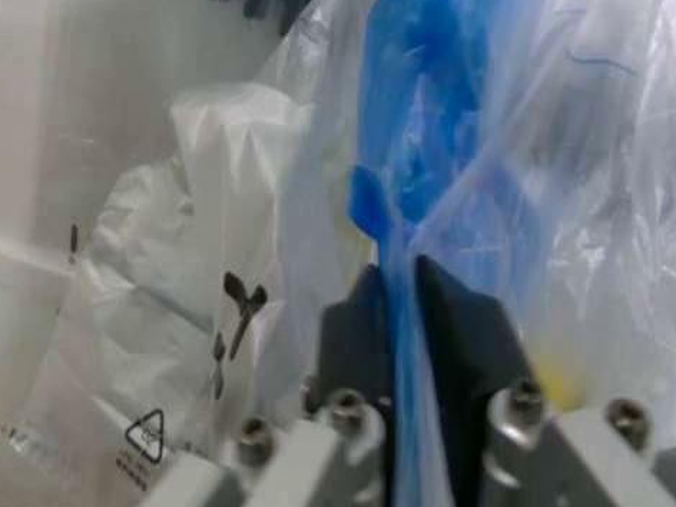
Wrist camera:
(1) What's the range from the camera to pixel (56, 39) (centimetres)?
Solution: 18.0cm.
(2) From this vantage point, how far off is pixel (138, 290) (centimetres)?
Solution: 22.2cm.
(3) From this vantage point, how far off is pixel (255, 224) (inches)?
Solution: 5.8in.
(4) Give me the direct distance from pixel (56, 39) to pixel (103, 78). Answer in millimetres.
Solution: 18mm.
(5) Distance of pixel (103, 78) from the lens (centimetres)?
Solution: 18.9cm.
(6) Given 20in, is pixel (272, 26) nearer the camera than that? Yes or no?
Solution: Yes.
